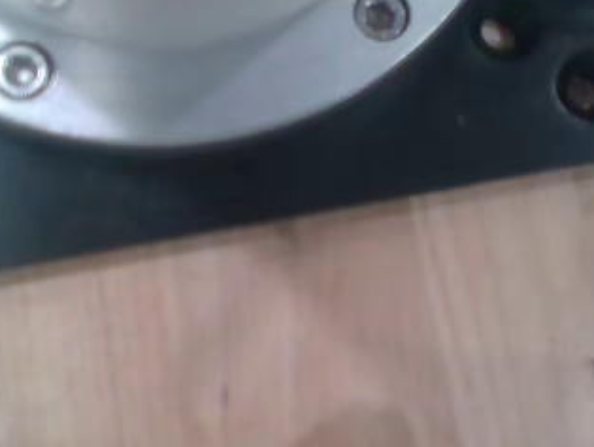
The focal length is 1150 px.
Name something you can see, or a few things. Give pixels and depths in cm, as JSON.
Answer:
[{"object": "black base plate", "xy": [538, 112], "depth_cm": 19.1}]

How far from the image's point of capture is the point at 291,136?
18.6cm

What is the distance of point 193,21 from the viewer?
167 mm

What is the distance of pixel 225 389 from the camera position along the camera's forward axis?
0.185 meters

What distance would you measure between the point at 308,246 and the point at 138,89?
0.126 feet

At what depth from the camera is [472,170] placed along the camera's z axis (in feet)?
0.619

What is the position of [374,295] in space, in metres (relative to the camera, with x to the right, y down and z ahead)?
(0.013, 0.012, 0.189)

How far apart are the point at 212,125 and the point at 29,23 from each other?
3.1 cm

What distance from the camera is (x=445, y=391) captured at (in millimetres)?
188

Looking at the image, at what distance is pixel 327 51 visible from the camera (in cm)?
17.6

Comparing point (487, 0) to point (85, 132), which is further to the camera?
point (487, 0)

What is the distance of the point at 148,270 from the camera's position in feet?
0.610

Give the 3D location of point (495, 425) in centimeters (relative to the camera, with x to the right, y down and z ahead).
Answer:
(3.2, 3.3, 18.8)

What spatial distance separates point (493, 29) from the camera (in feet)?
0.634

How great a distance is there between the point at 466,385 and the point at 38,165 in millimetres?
77
